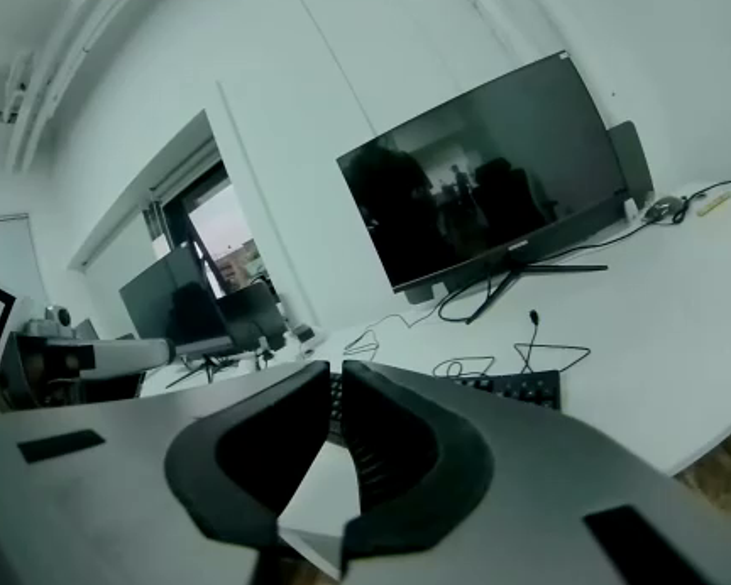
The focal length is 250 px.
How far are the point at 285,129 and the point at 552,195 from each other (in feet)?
2.799

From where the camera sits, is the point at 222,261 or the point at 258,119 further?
the point at 222,261

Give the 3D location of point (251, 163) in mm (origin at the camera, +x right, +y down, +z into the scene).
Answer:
(-435, -487, 835)

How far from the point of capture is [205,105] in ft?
2.540

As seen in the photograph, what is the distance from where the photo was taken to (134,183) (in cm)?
101.1

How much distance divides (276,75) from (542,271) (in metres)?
1.083

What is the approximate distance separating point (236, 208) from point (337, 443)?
1.248m

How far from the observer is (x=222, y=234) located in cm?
130.3

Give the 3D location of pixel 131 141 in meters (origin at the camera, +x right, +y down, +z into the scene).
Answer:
(-1.306, -0.789, 0.914)

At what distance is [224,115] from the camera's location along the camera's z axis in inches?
30.47

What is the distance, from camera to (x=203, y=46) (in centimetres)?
68.3

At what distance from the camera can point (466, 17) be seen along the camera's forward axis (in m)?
0.538

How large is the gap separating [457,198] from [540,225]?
20.0 centimetres

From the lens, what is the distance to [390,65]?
2.110 feet

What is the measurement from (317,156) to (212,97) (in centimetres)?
58.4

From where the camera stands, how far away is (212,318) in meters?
0.752

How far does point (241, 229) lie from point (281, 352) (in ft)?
2.588

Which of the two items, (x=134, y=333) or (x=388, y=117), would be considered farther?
(x=134, y=333)

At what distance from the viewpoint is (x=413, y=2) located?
21.31 inches

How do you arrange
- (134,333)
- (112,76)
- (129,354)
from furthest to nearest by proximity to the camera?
(134,333), (112,76), (129,354)

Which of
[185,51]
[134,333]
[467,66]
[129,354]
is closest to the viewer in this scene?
[129,354]

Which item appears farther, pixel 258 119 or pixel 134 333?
pixel 134 333

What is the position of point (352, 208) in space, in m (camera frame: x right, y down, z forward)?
(-0.039, -0.278, 0.824)
